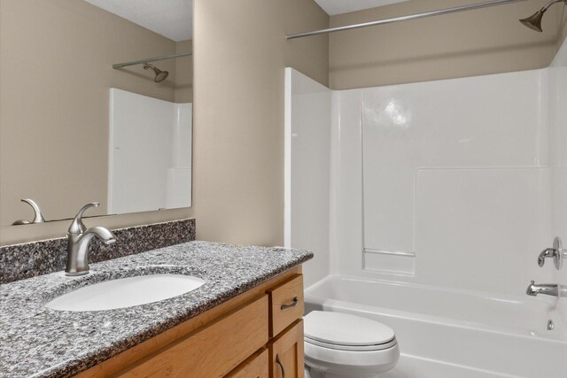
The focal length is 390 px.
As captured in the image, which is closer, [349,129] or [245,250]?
[245,250]

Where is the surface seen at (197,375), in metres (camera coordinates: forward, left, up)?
(0.85, 0.19, -0.40)

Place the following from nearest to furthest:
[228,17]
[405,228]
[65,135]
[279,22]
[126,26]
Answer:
[65,135] < [126,26] < [228,17] < [279,22] < [405,228]

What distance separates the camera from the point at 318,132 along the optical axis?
2902 millimetres

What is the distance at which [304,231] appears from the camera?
2.71 m

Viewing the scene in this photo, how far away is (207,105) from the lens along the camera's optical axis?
179 centimetres

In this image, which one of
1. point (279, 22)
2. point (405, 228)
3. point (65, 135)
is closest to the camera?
point (65, 135)

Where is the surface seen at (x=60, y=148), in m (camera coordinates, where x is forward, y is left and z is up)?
(1.17, 0.66, 0.12)

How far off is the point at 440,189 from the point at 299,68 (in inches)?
51.4

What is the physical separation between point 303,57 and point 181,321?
228 centimetres

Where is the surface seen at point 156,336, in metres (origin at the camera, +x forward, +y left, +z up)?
(0.76, 0.25, -0.29)

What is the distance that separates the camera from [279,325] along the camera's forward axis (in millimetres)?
1207

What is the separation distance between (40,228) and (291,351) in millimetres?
847

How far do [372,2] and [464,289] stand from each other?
2.20 metres

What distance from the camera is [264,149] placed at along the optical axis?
2.26 meters

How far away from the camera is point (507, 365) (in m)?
1.84

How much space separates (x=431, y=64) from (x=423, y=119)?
1.39 feet

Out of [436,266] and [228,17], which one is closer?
[228,17]

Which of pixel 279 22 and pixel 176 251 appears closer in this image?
pixel 176 251

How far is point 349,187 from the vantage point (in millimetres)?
3117

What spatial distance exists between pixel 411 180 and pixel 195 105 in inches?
70.7

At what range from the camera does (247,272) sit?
1115 mm

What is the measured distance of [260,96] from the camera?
221cm
